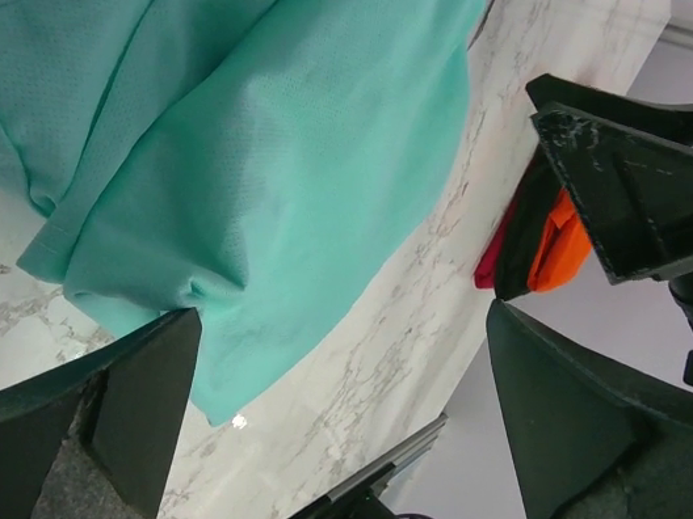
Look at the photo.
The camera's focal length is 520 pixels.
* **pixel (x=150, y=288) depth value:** 5.8 inches
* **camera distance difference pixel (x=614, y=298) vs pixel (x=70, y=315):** 23.3 inches
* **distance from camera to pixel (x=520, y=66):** 15.7 inches
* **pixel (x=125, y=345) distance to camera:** 4.2 inches
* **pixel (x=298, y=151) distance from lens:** 6.7 inches
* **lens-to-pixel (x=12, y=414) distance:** 2.8 inches
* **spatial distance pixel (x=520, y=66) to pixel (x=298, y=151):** 11.8 inches
